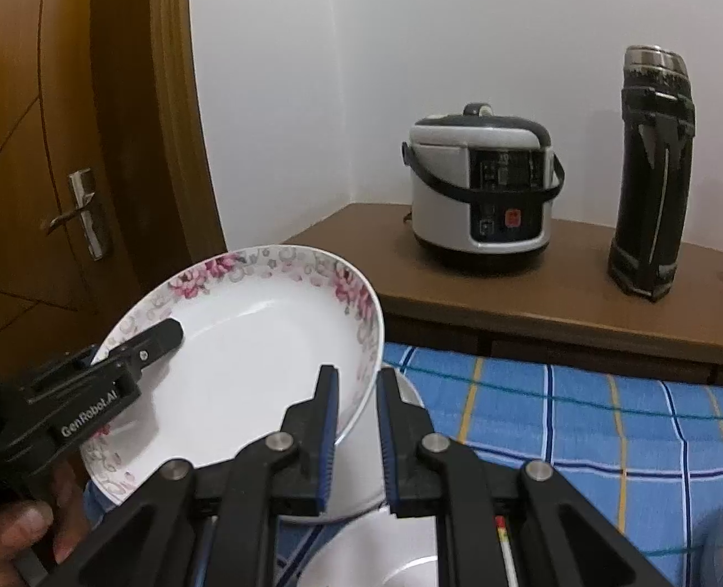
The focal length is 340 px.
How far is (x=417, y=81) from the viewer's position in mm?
613

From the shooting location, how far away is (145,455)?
0.126 metres

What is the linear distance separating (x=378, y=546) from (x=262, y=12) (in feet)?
2.336

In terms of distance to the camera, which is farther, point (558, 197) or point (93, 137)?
point (558, 197)

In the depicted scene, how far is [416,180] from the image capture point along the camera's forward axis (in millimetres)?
433

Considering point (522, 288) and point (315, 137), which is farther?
point (315, 137)

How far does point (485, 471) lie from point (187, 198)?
1.466ft

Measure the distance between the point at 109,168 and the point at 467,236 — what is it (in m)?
0.566

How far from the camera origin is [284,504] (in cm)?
6.2

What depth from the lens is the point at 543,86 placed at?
511mm

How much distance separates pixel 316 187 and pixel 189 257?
335mm

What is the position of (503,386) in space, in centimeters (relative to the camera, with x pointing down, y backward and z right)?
(9.5, -31.6, 14.5)

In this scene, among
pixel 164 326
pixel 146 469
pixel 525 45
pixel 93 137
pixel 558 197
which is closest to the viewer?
pixel 146 469

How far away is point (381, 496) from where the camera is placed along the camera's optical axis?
22.2 centimetres

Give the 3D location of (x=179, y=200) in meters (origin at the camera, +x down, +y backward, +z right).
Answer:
(-0.121, -0.383, -0.235)

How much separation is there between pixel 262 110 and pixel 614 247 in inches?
23.08

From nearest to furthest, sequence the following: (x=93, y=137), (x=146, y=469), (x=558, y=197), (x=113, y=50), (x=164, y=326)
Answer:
1. (x=146, y=469)
2. (x=164, y=326)
3. (x=113, y=50)
4. (x=93, y=137)
5. (x=558, y=197)

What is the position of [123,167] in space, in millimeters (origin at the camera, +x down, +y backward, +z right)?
(-194, -402, -365)

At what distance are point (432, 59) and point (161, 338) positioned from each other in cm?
70.5

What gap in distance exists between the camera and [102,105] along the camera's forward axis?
14.35 inches

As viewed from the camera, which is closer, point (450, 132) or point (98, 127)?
point (450, 132)

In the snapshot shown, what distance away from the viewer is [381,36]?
58.6 cm

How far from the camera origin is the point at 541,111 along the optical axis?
0.540 metres
